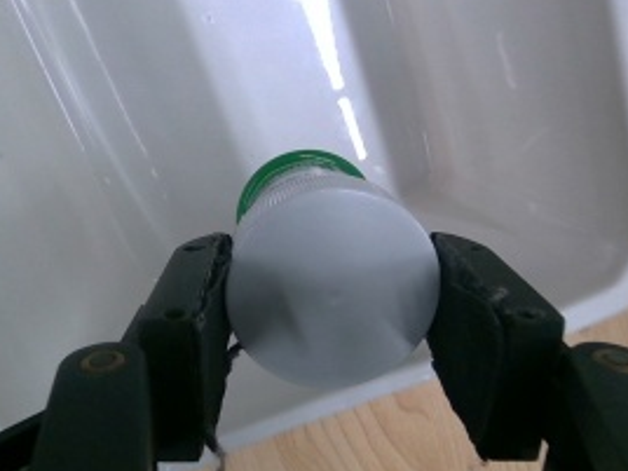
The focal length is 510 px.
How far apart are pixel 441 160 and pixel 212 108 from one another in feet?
0.357

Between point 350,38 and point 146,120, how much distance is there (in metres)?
0.097

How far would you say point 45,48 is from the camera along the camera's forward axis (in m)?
0.212

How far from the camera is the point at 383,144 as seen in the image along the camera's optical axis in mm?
240

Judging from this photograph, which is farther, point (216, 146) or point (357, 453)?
point (357, 453)

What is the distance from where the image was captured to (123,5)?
0.212m

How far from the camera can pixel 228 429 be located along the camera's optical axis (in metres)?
0.130

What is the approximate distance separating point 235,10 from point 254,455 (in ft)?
0.739

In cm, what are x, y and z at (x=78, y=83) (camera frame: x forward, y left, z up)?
(21.8, 10.3, 6.6)

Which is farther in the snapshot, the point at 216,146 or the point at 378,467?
the point at 378,467

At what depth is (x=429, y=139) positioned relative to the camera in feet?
0.791

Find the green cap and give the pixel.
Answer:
(284,167)

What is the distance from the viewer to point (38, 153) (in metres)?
0.197

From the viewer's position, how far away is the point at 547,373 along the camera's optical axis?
0.074 m

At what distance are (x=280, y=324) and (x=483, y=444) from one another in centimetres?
3.9

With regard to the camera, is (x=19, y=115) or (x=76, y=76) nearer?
(x=19, y=115)

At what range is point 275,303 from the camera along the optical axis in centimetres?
9.2

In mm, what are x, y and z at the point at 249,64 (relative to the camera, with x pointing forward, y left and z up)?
(225, 29, 75)
